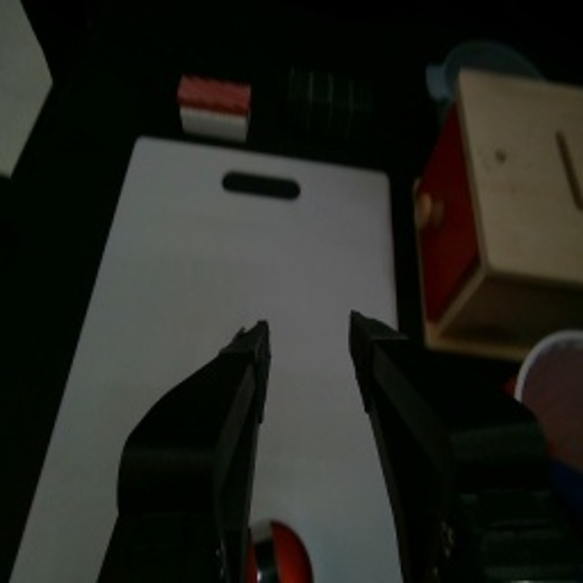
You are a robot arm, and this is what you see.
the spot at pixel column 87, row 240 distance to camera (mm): 305
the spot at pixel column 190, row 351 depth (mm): 270
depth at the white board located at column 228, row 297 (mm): 288
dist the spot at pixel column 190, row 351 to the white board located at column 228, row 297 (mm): 44
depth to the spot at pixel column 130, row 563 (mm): 65
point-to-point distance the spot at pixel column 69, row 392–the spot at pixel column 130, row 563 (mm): 232
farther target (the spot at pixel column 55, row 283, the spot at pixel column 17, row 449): spot at pixel column 55, row 283
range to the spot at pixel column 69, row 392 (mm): 255
